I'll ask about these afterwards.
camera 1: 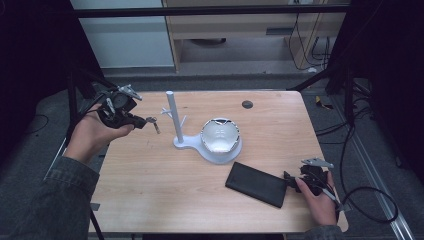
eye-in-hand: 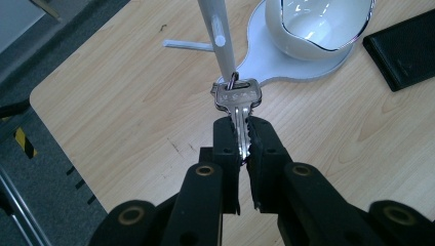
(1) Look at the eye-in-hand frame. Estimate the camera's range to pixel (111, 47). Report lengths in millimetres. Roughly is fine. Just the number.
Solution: 414
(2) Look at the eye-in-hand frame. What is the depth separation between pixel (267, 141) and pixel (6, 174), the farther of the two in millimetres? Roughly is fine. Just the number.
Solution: 996
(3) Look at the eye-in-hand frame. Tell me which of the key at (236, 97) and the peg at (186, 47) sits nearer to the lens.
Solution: key
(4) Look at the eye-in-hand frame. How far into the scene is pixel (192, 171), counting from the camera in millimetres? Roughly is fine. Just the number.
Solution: 73
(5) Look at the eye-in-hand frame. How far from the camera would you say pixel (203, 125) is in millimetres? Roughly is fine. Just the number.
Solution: 356
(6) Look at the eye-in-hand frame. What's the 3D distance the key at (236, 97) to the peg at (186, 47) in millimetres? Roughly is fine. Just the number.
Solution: 114
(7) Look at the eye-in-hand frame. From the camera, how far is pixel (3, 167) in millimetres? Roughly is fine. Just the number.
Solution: 1097
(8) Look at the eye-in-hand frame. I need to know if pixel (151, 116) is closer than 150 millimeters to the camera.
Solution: No.
